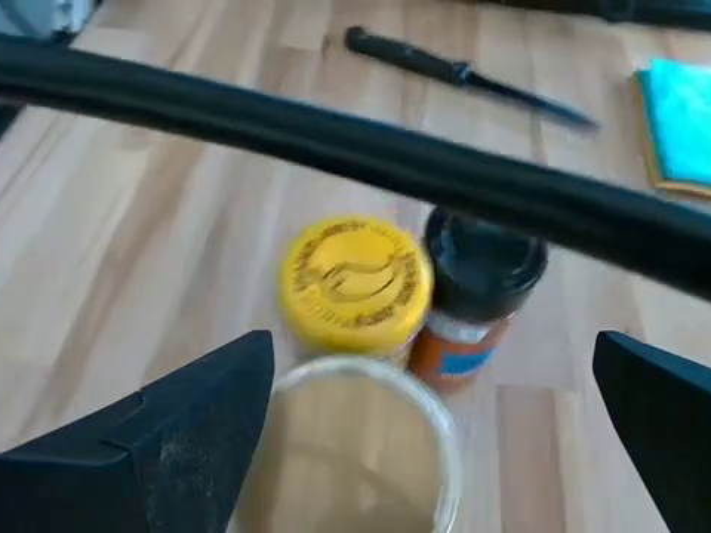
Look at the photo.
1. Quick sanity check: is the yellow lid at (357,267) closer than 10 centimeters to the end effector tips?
Yep.
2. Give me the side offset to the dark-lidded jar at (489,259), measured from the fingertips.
About 0.023 meters to the right.
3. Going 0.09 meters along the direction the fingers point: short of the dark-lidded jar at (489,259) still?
Nope.
